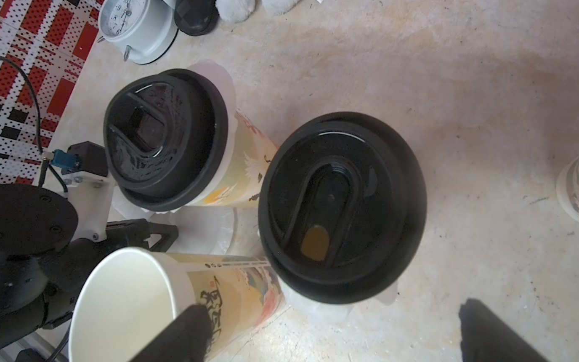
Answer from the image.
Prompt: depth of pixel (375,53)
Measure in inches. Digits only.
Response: 13.1

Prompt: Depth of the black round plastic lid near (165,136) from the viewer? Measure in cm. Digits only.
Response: 18.6

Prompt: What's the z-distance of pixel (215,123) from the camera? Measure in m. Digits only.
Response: 0.187

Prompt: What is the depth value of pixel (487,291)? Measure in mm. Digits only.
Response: 245

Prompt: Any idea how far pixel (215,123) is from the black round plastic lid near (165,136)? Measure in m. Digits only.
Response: 0.031

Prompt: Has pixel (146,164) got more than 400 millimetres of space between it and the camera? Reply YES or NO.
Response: NO

